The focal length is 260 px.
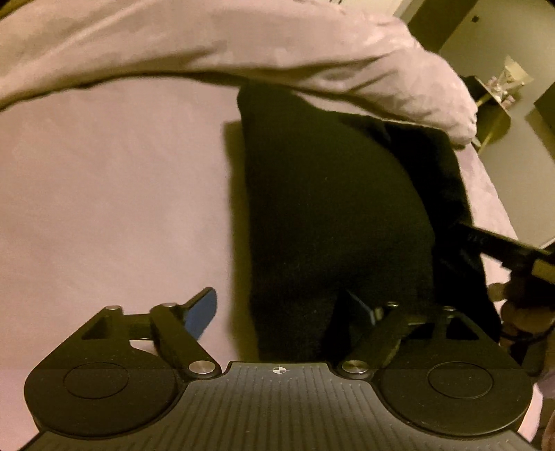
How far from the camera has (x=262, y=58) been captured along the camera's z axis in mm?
320

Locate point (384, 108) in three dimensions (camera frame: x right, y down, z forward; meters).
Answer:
(0.200, -0.227, 0.425)

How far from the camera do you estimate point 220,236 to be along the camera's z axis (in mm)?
211

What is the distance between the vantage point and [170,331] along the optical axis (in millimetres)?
76

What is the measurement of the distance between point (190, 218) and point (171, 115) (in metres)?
0.143

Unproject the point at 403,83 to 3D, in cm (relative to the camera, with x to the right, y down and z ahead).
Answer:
(23.1, -26.9, 38.6)

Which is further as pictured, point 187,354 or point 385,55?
point 385,55

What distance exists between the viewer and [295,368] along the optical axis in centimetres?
6.2

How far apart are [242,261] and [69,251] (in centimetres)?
14.5

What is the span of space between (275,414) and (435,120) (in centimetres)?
57.7

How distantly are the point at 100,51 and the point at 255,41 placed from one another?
0.733 ft

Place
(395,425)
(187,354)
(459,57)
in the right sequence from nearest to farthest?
(395,425)
(187,354)
(459,57)

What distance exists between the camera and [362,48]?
1.179 ft

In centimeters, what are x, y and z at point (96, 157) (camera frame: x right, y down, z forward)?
(-17.8, -6.8, 20.0)

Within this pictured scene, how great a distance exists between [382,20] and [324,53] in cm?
51.2

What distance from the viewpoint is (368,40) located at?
0.374 m

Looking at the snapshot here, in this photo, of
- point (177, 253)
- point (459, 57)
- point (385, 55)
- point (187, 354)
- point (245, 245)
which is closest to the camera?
point (187, 354)

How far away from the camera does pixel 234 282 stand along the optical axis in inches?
7.72

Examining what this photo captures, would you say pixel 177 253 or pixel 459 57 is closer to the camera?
pixel 177 253

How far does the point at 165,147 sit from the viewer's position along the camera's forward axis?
237mm

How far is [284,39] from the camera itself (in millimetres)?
319

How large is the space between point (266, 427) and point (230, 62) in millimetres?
391

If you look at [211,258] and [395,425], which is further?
[211,258]
